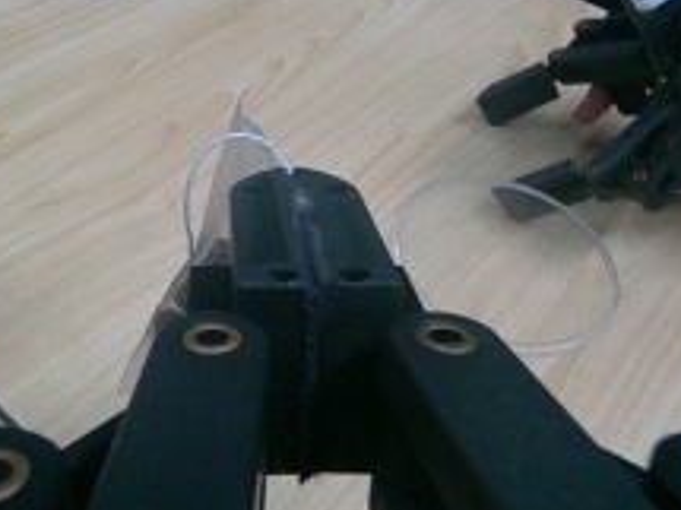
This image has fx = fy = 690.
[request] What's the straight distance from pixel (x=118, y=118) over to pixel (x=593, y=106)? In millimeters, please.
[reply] ~265 millimeters.
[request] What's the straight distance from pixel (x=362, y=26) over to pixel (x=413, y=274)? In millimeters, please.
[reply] ~208 millimeters.
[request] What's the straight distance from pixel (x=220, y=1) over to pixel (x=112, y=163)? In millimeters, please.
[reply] ~174 millimeters.
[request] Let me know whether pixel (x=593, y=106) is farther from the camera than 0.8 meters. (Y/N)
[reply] N.
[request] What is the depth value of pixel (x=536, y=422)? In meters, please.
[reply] ~0.066 meters.
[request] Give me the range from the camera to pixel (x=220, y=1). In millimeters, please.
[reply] ~464 millimeters.
